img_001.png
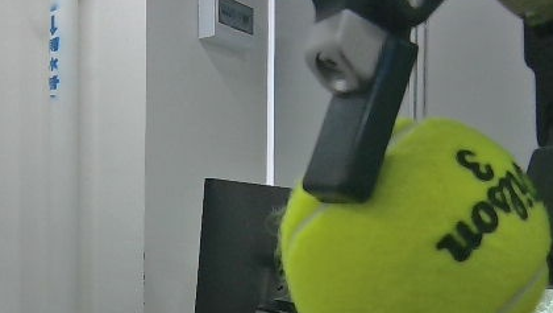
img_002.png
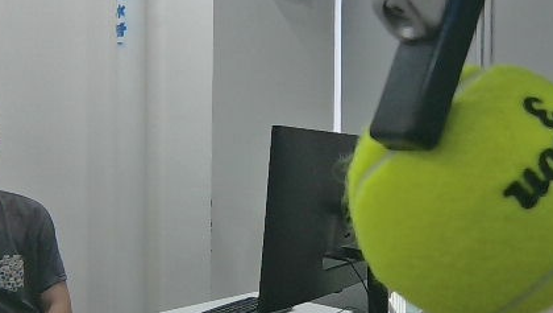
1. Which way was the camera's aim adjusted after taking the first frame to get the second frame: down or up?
down
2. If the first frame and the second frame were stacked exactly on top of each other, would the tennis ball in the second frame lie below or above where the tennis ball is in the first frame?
above
